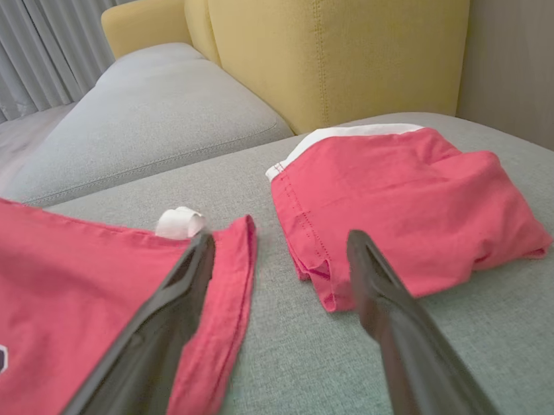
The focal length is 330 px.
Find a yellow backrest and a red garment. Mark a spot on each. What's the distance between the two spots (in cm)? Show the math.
Yellow backrest: at (332, 27), depth ~ 49.3 cm
Red garment: at (429, 196), depth ~ 20.4 cm
Offset in the image plane ~ 27.6 cm
Depth offset = 49.3 - 20.4 = 28.9 cm
Straight-line distance = sqrt(offset in the image plane**2 + depth offset**2) = sqrt(27.6**2 + 28.9**2) = 40.0 cm
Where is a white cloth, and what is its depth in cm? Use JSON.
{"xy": [394, 128], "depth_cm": 28.3}
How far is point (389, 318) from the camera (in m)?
0.075
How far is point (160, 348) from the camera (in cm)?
7.1
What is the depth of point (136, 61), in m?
1.707
